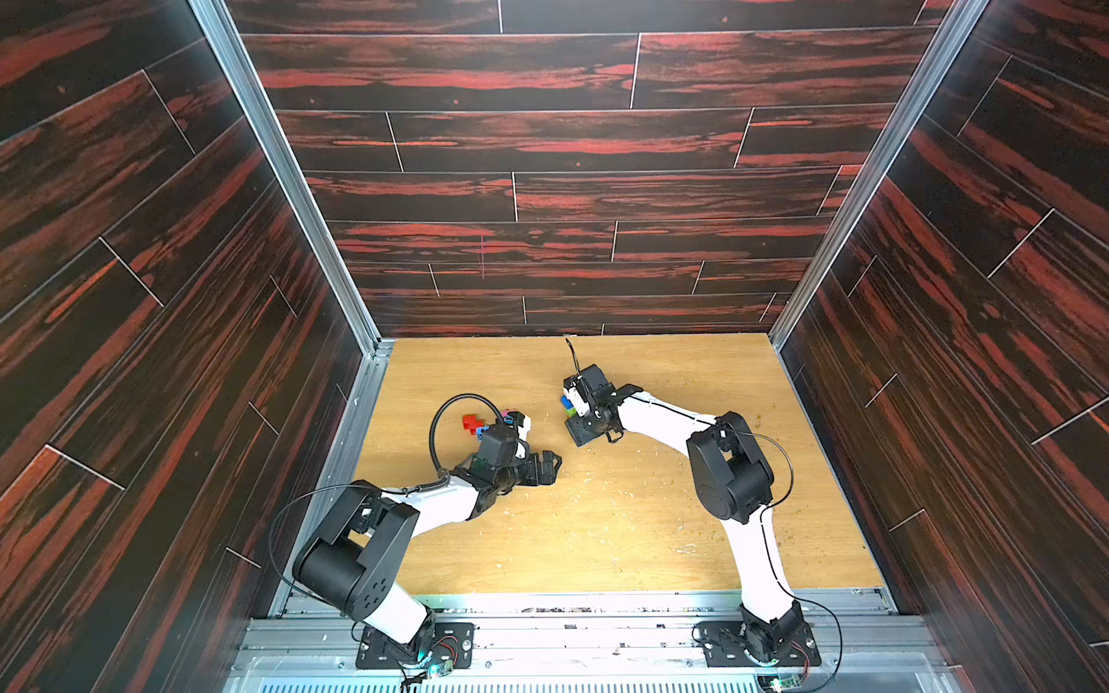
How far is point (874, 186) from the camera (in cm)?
87.7
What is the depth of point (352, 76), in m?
0.741
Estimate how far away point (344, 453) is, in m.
1.031
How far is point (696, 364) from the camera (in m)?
1.182
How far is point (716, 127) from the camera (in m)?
0.805
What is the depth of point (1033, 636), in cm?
60.0
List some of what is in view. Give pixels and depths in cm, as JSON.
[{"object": "small red lego brick", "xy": [468, 420], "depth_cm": 104.5}, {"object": "aluminium front rail frame", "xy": [525, 641], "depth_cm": 76.5}]
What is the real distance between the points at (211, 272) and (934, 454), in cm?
125.8
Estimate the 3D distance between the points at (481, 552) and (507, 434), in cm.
28.9
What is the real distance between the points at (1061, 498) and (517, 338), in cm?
107.6
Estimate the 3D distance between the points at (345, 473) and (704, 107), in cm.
107.1
